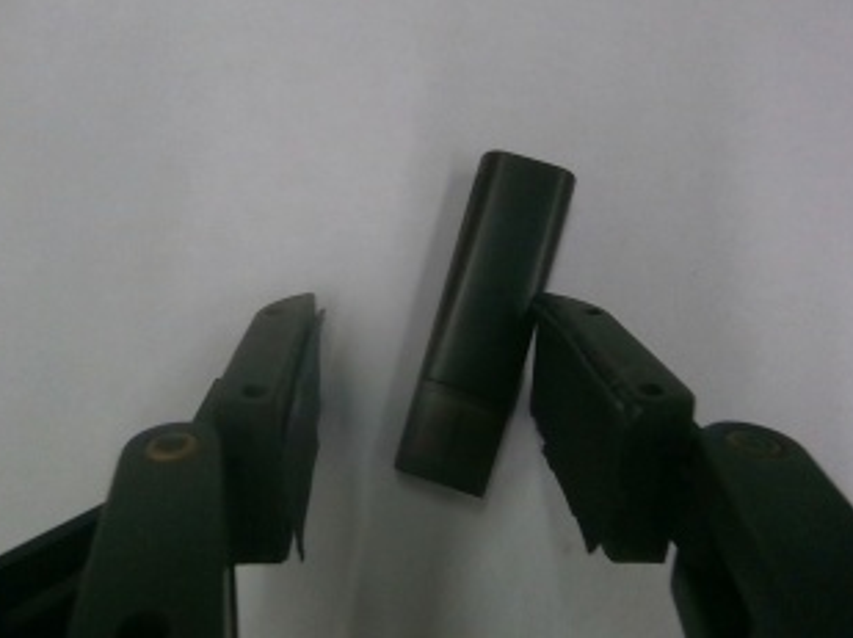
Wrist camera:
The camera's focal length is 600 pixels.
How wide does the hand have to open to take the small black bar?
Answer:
Probably around 1.6cm.
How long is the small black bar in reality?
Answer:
close to 6.1cm
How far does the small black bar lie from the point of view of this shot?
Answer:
Maybe 10.7cm.
